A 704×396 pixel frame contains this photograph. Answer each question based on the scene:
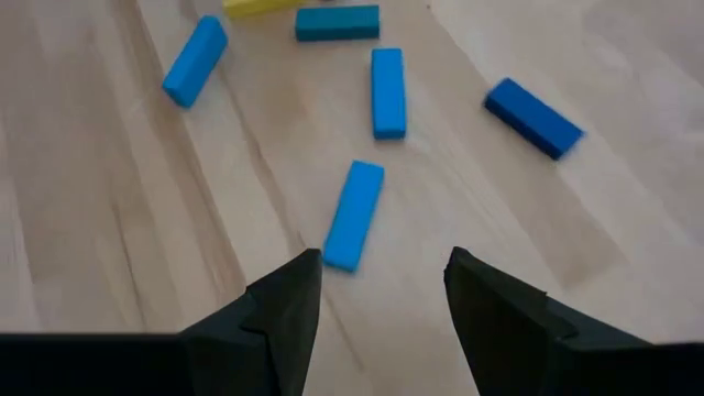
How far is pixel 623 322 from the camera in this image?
0.225m

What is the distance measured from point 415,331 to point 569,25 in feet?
0.943

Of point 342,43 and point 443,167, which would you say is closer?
point 443,167

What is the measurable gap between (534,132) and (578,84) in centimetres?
7.1

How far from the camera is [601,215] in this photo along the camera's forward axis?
24.8 cm

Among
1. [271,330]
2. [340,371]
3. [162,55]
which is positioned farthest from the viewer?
[162,55]

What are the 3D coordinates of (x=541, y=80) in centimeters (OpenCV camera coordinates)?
(15.3, -9.8, 28.7)

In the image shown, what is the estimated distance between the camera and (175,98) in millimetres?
285

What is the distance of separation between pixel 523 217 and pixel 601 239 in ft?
0.175

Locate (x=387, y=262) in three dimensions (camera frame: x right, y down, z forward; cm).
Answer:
(2.3, 4.2, 24.6)

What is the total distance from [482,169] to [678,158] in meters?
0.143

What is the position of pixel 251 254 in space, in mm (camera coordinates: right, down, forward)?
(-73, 38, 253)

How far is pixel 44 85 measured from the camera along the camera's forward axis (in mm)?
313

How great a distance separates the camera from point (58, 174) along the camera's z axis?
0.283m

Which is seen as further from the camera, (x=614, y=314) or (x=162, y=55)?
(x=162, y=55)

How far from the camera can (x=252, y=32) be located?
321mm

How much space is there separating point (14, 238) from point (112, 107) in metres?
0.125

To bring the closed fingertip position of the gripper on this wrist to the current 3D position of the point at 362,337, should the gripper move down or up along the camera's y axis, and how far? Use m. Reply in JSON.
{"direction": "down", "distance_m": 0.070}

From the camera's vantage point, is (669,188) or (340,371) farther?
(669,188)

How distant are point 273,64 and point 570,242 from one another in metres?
0.272

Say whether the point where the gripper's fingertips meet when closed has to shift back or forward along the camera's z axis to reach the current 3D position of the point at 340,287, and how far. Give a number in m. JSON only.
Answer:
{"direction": "forward", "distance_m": 0.133}

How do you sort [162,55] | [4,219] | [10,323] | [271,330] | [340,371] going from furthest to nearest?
[162,55]
[4,219]
[10,323]
[340,371]
[271,330]

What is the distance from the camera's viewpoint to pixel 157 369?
0.114ft

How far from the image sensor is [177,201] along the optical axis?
0.884 feet

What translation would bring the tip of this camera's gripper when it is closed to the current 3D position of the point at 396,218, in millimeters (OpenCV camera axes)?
(20, -6, 147)

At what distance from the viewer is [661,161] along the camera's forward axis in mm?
259

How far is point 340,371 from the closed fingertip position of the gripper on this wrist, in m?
0.147
